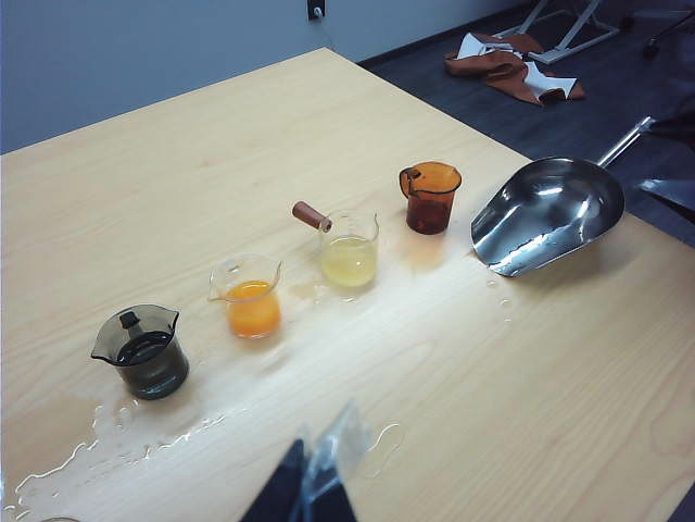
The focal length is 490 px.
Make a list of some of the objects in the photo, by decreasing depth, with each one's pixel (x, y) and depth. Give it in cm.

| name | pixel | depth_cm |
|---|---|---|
| brown and white cloth | [498, 62] | 248.4 |
| amber glass cup | [429, 188] | 53.6 |
| glass cup with orange liquid | [245, 283] | 45.8 |
| black glass pitcher | [140, 342] | 42.0 |

